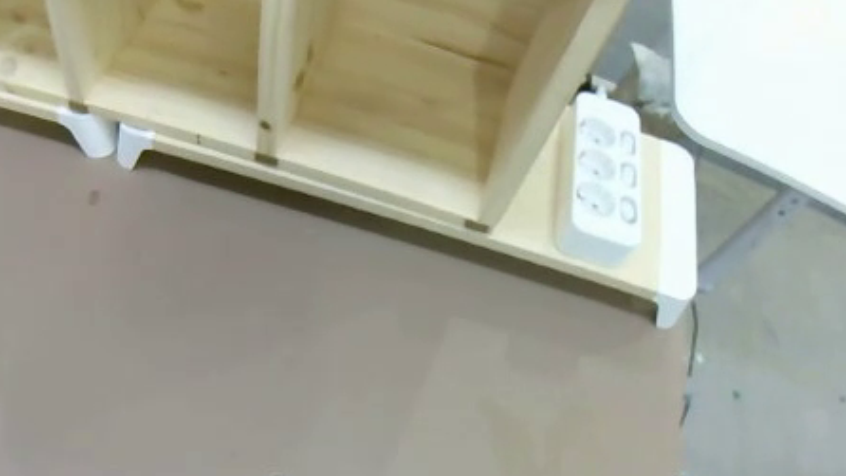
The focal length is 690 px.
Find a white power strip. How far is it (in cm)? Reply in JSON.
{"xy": [600, 209], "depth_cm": 59.5}
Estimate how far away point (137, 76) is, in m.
0.552
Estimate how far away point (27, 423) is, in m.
0.469
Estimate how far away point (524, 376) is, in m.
0.606
